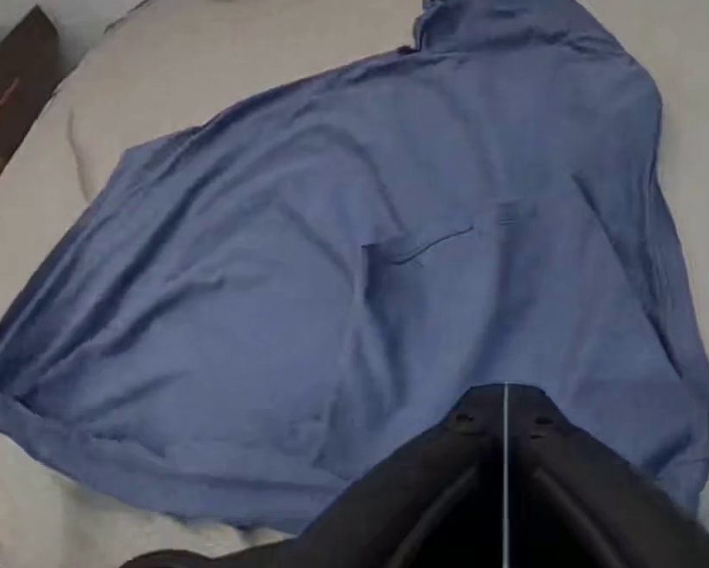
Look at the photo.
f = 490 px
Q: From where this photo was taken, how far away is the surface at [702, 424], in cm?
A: Looks like 19.8 cm.
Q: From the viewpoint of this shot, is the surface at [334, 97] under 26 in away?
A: yes
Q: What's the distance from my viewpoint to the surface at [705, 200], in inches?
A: Roughly 10.0 in.
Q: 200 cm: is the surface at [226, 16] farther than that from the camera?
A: no
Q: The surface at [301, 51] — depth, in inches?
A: Roughly 24.0 in.
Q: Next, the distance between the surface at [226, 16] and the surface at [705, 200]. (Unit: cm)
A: Estimated: 90.6 cm.
